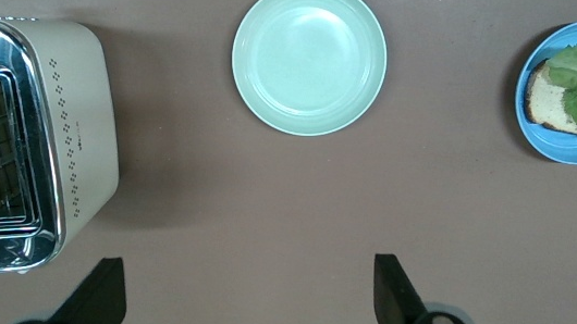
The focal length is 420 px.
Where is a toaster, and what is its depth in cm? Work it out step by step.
Position in the image: (70, 135)
Edge pixels: (22, 19), (22, 273)
Apparent size = 273 - 19 = 254 px
True size ≈ 25.2 cm
Distance = focal length · true size / apparent size = 420 · 25.2 / 254 = 41.7 cm
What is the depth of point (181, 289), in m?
0.623
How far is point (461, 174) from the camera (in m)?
0.601
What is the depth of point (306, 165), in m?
0.592
